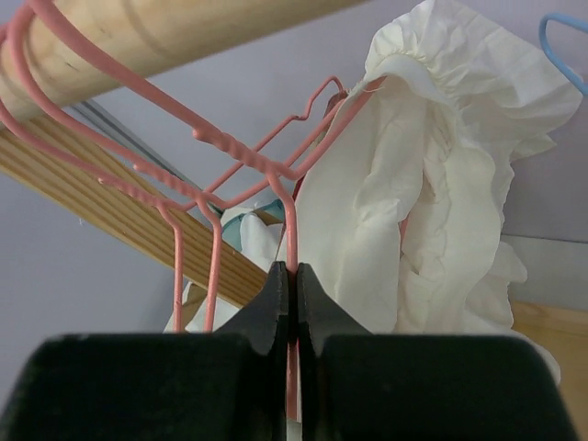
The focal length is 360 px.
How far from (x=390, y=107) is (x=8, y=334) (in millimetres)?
764

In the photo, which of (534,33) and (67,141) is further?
(534,33)

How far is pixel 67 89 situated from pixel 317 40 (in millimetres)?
303

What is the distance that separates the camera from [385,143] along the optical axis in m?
0.225

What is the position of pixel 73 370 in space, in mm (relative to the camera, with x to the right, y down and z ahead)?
(-20, 13, 32)

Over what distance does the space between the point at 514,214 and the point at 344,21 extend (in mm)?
361

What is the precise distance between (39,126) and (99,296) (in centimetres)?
64.9

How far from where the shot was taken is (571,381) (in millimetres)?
431

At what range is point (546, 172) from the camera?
0.408 meters

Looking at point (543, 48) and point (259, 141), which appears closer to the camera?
point (543, 48)

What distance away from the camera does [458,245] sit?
9.50 inches

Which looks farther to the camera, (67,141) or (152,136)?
(152,136)

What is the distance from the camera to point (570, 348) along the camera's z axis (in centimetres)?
44.8

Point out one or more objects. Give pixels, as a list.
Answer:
- white ruffled cotton skirt (432,183)
- round wooden rail (139,37)
- pink wire hanger (291,230)

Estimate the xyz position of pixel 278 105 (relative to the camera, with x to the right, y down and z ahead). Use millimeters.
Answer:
(-25, -160, 481)

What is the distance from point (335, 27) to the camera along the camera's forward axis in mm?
339

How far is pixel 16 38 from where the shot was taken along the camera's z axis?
4.14 inches

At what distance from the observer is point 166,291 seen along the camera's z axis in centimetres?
89.5
